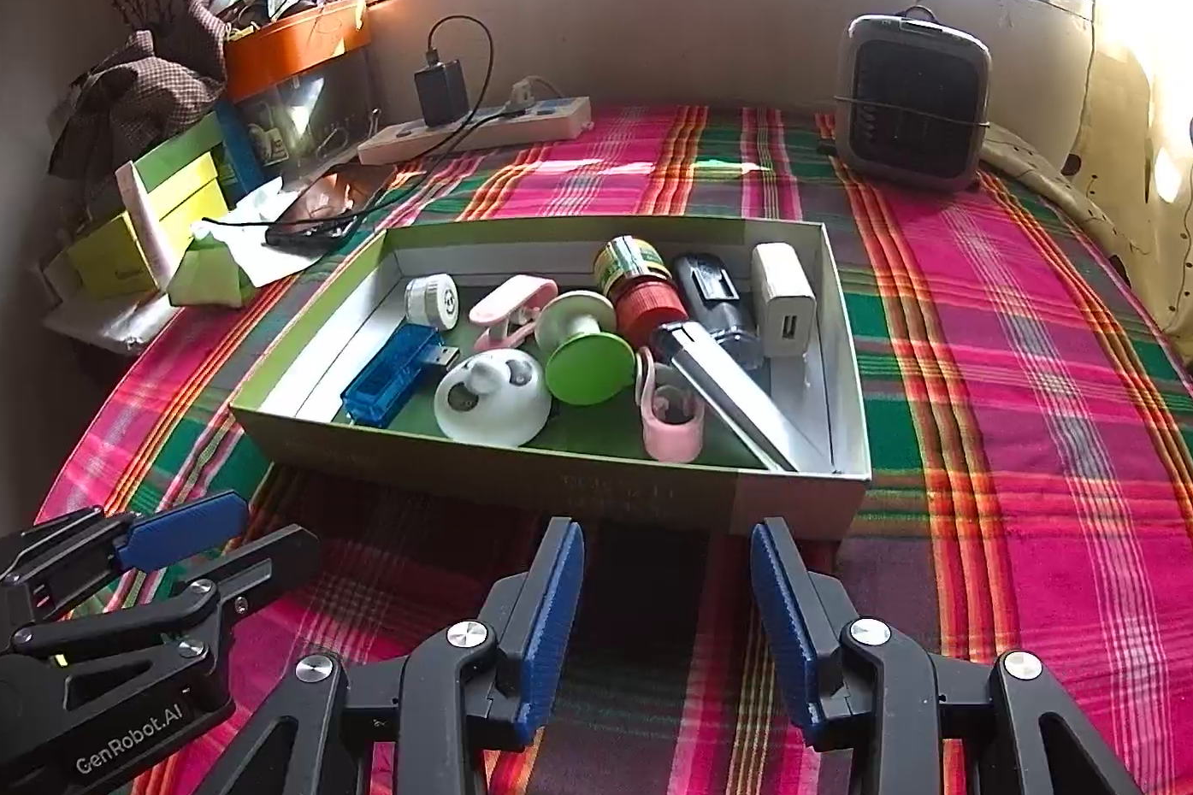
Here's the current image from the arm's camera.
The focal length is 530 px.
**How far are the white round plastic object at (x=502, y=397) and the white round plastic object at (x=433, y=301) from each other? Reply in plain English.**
The distance is about 3.0 in.

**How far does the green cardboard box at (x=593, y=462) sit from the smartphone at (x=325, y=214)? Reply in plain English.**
Approximately 14.1 in.

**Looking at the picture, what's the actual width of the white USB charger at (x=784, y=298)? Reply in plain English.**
I'd say 0.9 in.

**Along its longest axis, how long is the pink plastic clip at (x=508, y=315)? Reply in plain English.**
It measures roughly 1.7 in.

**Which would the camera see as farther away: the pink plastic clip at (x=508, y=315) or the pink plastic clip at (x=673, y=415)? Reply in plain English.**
The farther one is the pink plastic clip at (x=508, y=315).

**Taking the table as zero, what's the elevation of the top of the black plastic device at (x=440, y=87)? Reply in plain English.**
Its top is 3.4 in up.

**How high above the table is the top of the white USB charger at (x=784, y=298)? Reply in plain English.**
Its top is 1.4 in up.

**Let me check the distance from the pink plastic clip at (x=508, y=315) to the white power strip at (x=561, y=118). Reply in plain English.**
Roughly 12.4 in in a straight line.

